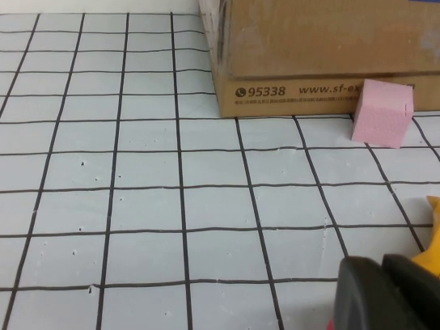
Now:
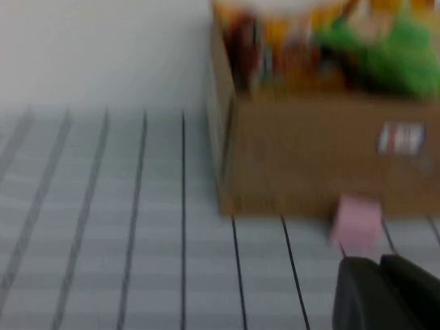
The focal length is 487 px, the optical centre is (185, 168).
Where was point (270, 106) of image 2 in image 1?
out of view
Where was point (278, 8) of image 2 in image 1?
out of view
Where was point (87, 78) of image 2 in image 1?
out of view
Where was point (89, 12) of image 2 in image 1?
out of view
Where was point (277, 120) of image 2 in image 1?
out of view
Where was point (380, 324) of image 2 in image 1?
on the gripper
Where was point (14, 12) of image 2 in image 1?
out of view
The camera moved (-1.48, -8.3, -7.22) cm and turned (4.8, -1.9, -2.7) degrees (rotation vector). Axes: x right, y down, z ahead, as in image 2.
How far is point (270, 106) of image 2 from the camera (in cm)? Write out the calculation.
Match in image 1: out of view, so can't triangulate
Estimated depth ~ 40.2 cm
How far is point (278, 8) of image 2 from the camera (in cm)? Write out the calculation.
Match in image 1: out of view, so can't triangulate
Estimated depth ~ 56.8 cm
